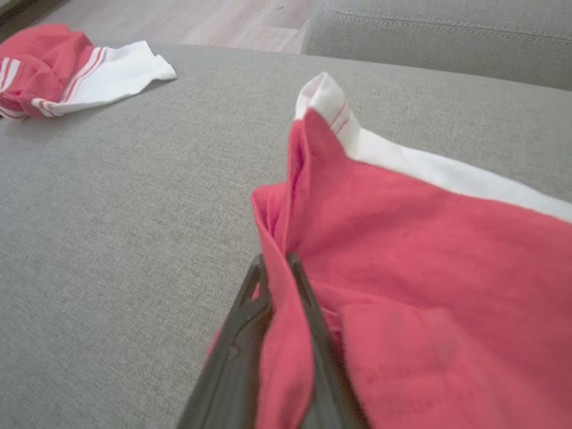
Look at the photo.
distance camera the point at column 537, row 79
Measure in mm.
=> Roughly 369 mm.
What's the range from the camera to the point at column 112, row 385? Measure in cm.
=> Roughly 13.7 cm.
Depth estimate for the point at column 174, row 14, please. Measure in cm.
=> Roughly 133.5 cm.
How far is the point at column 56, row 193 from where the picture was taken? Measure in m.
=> Roughly 0.218 m.
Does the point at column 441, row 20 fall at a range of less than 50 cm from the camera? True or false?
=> True.
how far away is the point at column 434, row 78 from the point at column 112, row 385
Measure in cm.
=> Roughly 30.9 cm.
